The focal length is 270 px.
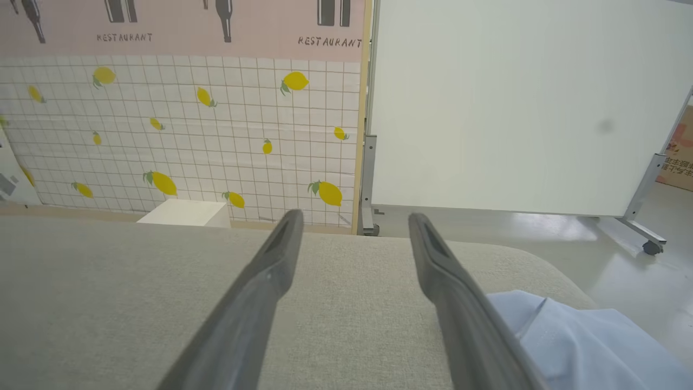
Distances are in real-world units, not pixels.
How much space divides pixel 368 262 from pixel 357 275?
0.035 m

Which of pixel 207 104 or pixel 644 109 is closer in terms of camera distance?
pixel 207 104

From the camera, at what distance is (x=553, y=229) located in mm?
1116

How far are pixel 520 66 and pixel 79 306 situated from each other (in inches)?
45.69

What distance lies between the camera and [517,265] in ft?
1.267

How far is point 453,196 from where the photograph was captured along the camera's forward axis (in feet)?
3.511

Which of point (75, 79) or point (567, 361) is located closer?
point (567, 361)

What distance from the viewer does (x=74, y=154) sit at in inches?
35.29

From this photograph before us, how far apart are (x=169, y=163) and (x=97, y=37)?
40.2 centimetres

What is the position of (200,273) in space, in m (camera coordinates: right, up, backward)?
(-0.181, -0.098, -0.327)

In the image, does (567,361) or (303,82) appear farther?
(303,82)

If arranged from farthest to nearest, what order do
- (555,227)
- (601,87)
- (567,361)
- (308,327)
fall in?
(555,227), (601,87), (308,327), (567,361)

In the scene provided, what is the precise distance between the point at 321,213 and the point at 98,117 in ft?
2.587

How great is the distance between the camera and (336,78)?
756mm

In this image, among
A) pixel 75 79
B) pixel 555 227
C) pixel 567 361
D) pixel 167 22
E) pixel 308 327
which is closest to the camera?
pixel 567 361

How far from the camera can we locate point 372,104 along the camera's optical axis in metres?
0.901

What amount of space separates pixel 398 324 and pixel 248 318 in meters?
0.244

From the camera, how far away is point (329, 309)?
28.7cm

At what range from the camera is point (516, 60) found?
0.849 meters

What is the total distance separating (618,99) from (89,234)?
1468 millimetres

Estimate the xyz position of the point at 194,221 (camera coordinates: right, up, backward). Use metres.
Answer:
(-0.476, -0.087, -0.828)

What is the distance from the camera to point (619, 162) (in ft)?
3.196

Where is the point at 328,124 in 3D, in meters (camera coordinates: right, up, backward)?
(-0.055, 0.209, -0.812)
